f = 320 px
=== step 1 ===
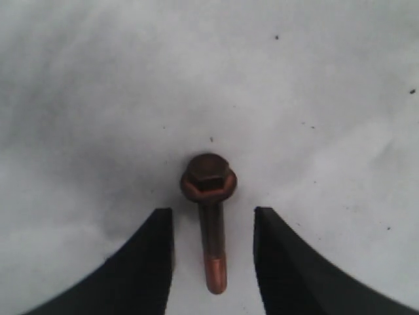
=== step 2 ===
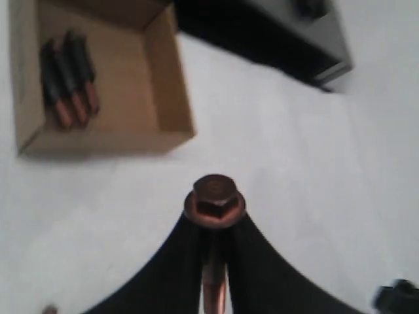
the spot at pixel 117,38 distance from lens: 354 mm
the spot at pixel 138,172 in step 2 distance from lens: 329 mm
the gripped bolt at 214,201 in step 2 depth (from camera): 91 mm
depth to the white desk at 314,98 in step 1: 134 mm
